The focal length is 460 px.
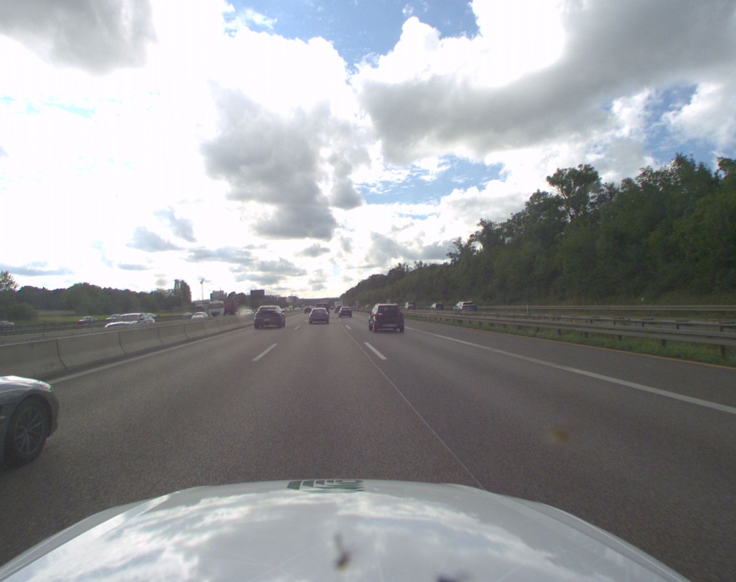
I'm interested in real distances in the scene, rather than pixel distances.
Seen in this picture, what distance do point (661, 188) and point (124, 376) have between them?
50770 millimetres

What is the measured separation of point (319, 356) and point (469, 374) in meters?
5.39

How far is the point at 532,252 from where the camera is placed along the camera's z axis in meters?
64.5

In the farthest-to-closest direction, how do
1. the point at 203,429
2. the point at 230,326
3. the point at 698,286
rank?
the point at 698,286 > the point at 230,326 > the point at 203,429

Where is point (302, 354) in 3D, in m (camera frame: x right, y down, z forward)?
(-2.17, 2.01, 14.53)

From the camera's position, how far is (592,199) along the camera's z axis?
7131cm

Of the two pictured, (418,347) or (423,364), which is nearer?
(423,364)

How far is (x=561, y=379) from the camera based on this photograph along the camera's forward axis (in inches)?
375

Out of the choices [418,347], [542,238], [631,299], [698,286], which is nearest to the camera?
[418,347]

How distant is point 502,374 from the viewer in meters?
10.2

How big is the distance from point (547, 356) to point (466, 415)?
306 inches

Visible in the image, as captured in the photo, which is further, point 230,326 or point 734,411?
point 230,326

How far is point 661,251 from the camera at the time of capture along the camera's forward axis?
4022 centimetres

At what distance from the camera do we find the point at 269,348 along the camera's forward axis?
54.0ft

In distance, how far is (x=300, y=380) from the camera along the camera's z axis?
9407 mm

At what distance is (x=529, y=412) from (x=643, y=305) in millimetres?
34160

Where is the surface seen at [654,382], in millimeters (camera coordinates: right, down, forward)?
(5189, 1678, 9100)

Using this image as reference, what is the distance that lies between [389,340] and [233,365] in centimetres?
900

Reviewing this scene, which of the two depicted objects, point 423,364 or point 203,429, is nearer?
point 203,429

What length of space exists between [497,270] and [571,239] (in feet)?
68.4

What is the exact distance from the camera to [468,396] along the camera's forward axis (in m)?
7.66

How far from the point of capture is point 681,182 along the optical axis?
41.3 m

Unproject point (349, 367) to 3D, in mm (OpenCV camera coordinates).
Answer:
(-526, 1871, 11361)
